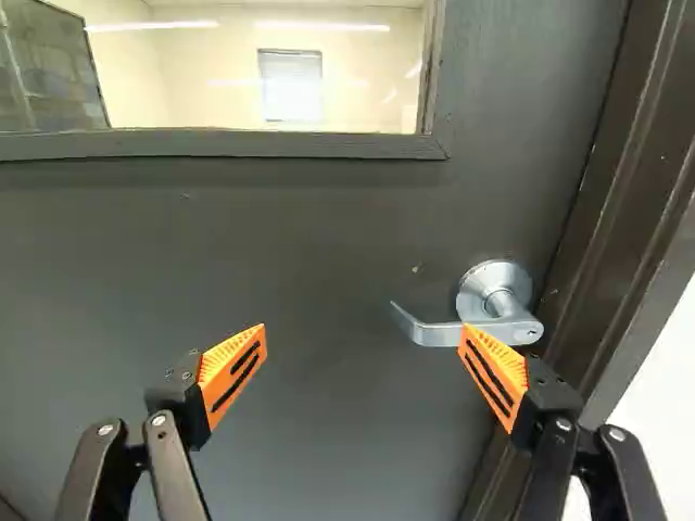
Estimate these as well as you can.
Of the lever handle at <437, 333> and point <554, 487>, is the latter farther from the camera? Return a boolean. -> false
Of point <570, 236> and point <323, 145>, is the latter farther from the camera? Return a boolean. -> false
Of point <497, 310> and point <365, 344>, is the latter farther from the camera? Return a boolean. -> true
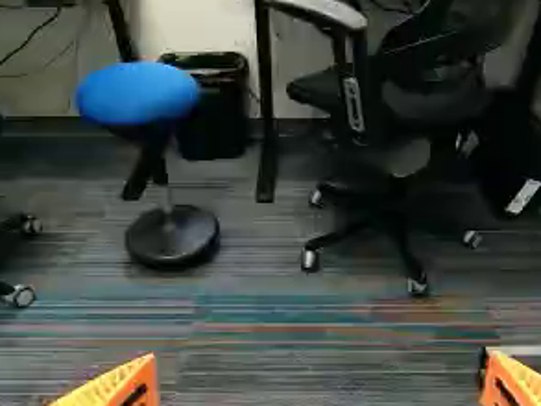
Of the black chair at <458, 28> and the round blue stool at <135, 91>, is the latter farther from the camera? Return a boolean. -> true
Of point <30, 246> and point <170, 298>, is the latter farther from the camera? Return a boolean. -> false
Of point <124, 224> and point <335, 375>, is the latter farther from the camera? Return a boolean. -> false
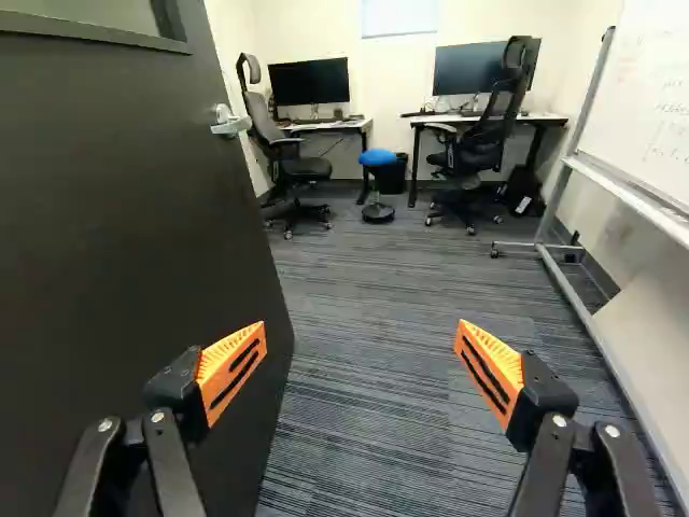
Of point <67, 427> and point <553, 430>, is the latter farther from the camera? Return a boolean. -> false
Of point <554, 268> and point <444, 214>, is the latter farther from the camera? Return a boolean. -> true
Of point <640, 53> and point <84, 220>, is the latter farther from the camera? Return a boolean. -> false
